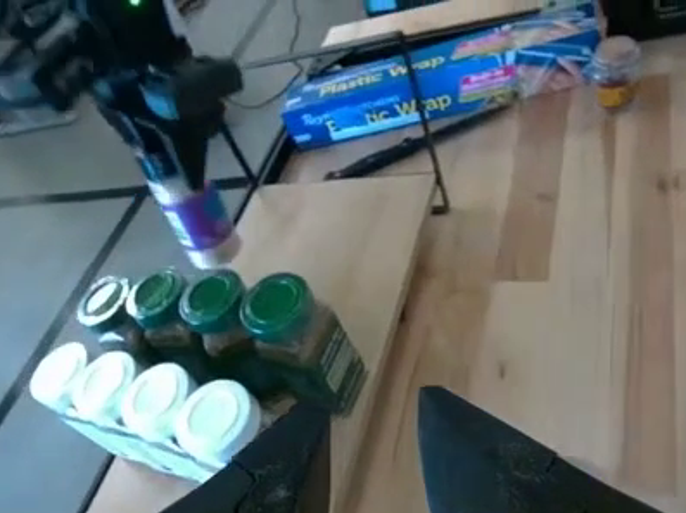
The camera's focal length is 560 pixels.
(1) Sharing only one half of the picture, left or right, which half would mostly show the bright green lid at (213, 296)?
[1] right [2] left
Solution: 2
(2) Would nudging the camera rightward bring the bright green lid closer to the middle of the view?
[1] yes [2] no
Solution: 2
